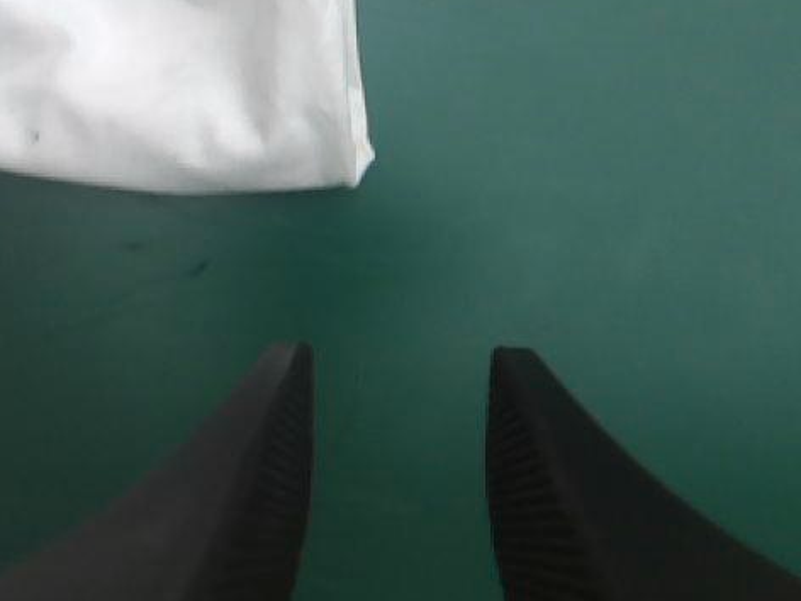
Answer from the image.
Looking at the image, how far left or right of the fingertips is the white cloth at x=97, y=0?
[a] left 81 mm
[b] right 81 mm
[a] left 81 mm
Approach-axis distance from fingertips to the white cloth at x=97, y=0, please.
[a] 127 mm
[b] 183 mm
[a] 127 mm
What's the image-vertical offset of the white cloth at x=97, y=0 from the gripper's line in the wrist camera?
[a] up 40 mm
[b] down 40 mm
[a] up 40 mm
